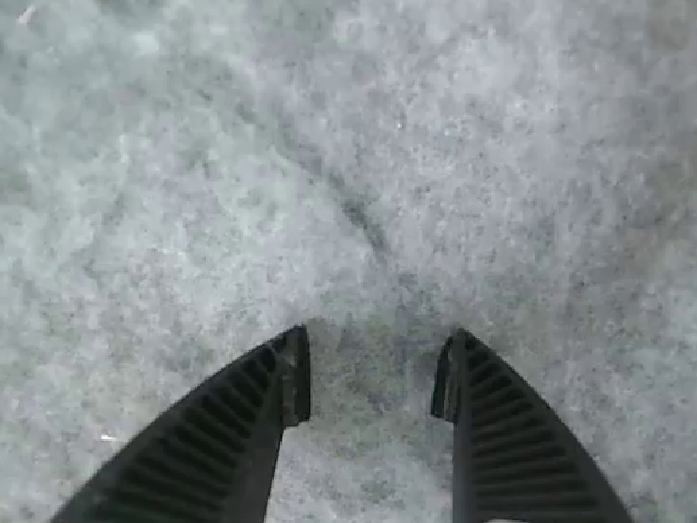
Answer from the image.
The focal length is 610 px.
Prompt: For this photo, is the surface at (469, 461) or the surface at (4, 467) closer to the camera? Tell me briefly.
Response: The surface at (469, 461).

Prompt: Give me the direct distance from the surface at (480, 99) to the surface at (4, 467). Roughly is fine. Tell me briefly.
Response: Around 12 centimeters.

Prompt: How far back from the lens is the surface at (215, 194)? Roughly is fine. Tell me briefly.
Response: Roughly 12 centimeters from the viewpoint.

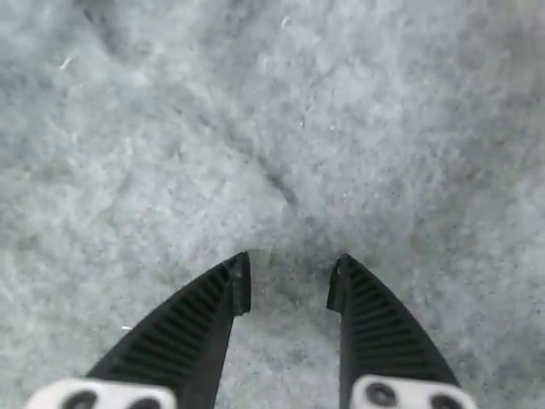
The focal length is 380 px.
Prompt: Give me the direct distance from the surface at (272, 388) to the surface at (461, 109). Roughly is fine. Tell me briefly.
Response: Around 11 centimeters.

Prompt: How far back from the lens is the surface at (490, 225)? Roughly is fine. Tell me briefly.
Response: Roughly 13 centimeters from the viewpoint.

